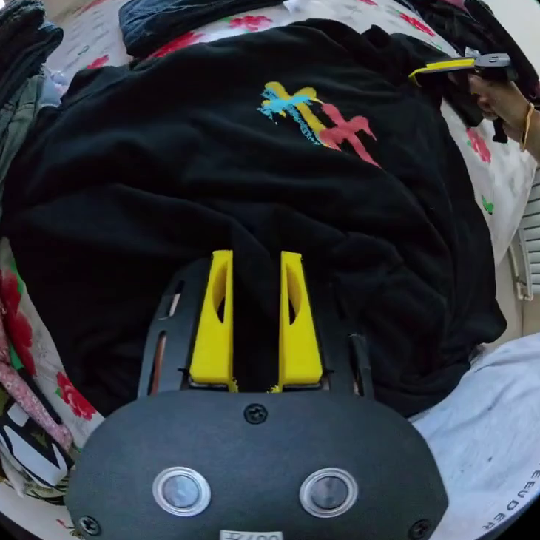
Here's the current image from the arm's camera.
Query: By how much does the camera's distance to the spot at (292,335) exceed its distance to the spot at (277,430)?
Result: My estimate is 3.2 centimeters.
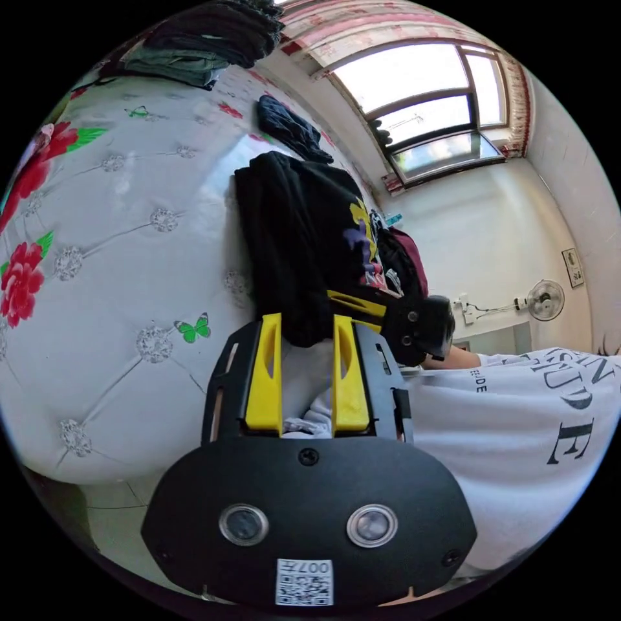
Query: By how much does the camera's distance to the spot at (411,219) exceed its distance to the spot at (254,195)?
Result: My estimate is 172.5 centimeters.
